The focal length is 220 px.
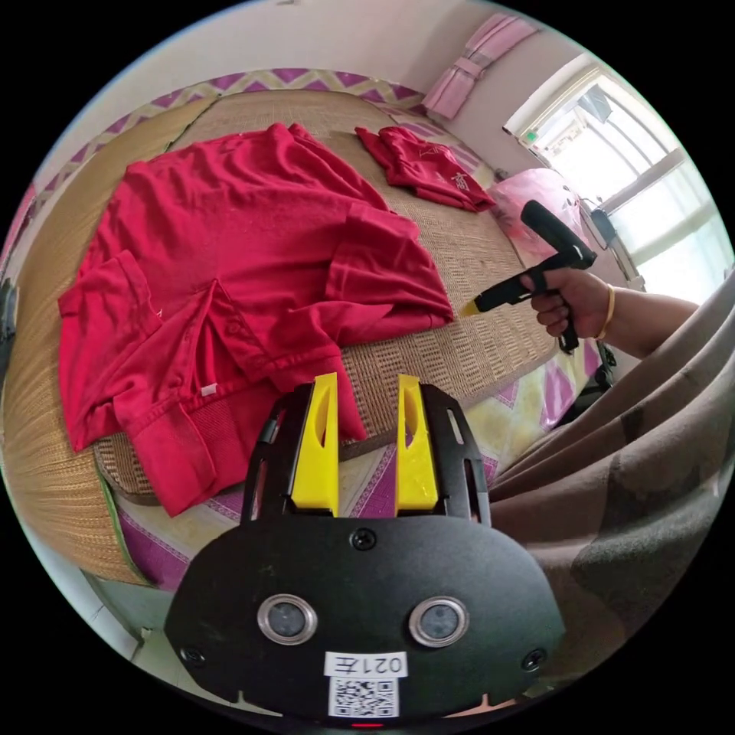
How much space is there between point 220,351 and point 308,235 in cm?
17.4

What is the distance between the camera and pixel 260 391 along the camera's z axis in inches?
7.31

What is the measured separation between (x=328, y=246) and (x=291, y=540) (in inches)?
11.01

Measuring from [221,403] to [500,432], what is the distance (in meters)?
0.358

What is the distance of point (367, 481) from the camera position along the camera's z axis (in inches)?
8.32

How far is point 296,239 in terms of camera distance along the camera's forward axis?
8.85 inches

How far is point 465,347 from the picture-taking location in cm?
29.1

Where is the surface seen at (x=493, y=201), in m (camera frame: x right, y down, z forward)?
(0.300, -0.428, 0.381)

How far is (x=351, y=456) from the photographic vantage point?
0.210 metres

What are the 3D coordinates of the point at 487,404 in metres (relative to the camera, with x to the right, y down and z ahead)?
(0.166, 0.045, 0.285)

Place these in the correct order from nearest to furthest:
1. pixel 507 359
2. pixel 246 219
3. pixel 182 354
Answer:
1. pixel 182 354
2. pixel 246 219
3. pixel 507 359

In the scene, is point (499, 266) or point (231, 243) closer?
point (231, 243)

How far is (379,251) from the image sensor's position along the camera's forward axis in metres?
0.252

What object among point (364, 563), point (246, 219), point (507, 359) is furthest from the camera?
point (507, 359)

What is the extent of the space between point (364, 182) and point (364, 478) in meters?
0.439

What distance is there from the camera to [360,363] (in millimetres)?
233

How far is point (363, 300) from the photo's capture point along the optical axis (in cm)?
23.6

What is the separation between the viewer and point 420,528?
48 mm

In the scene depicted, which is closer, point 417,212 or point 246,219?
point 246,219

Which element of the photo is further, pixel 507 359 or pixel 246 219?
pixel 507 359

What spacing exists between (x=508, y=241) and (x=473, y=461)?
0.611 meters

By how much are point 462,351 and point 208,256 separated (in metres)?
0.350

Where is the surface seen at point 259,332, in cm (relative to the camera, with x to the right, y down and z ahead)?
(-11.1, -4.0, 19.2)
